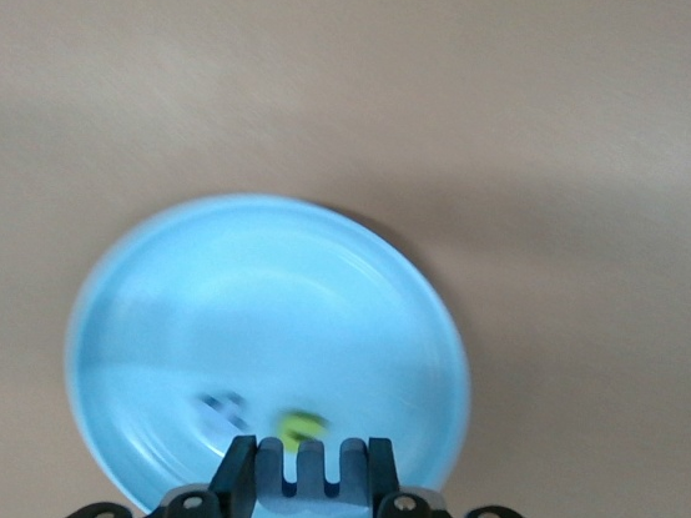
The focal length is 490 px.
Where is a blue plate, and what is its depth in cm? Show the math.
Location: (243, 312)
Opposite edges: (66, 362), (455, 331)
Size in pixels = √((455 - 66)² + (362 - 331)²) = 390 px
Actual size ≈ 19.2 cm
Distance from the camera = focal length · actual size / size in pixels = 490 · 19.2 / 390 = 24.1 cm
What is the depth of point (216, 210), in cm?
22.2
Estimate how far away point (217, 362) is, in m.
0.26
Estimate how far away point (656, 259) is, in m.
0.24
